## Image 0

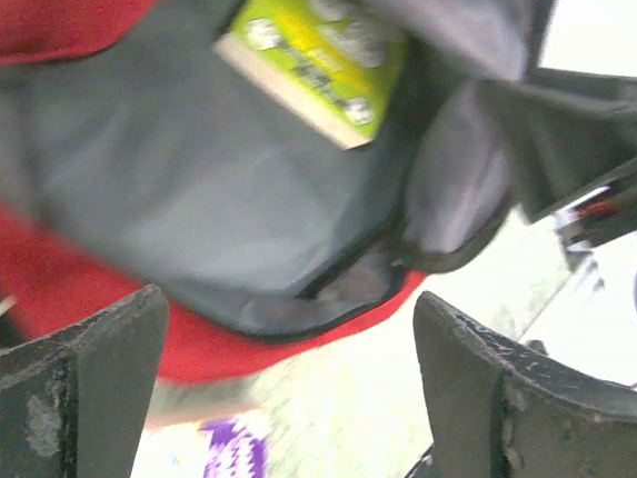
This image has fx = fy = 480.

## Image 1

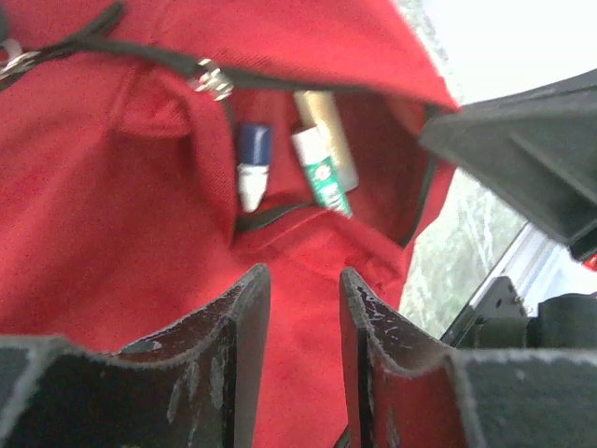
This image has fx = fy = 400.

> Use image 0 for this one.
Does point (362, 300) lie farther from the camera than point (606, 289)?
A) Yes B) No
B
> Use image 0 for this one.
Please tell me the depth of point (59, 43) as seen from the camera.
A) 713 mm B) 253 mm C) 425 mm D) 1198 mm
B
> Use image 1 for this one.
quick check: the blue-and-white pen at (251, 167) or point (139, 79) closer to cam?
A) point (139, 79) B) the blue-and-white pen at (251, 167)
A
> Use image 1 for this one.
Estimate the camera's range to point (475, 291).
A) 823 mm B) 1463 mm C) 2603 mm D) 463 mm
D
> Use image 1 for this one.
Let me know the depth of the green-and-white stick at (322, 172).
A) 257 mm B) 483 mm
A
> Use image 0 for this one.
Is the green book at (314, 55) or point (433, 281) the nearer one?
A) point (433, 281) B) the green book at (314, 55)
B
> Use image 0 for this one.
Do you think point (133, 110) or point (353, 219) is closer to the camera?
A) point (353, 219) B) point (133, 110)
B
